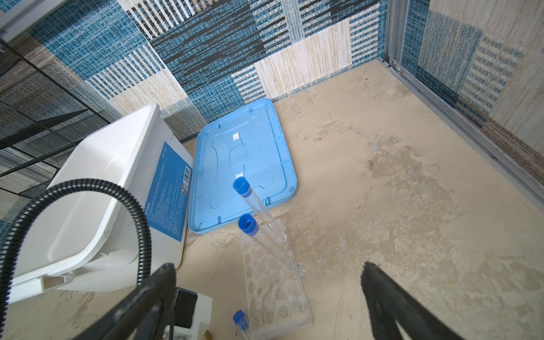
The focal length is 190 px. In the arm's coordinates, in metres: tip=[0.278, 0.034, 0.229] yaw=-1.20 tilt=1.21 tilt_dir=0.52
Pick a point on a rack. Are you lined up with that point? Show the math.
Rack: at (273, 282)
Spot straight below the gripper: (329, 317)
Gap right in the image ~ -0.075 m
Gap up in the image ~ 0.043 m
Image right, in the arm's axes = (cos(yaw), sin(yaw)) = (cos(-1.20), sin(-1.20)) = (0.362, -0.932)
Image up, in the arm's axes = (-sin(yaw), cos(yaw)) = (0.932, 0.362)
Move = gap right * image right + gap up * image up = -0.075 * (0.362, -0.932) + 0.043 * (0.932, 0.362) = (0.013, 0.085) m
Target = tip + move = (0.278, 0.034) + (0.013, 0.085) = (0.291, 0.119) m
Length of the move = sqrt(0.013**2 + 0.085**2) = 0.086 m
Lined up (within 0.02 m)? 0.086 >= 0.02, so no
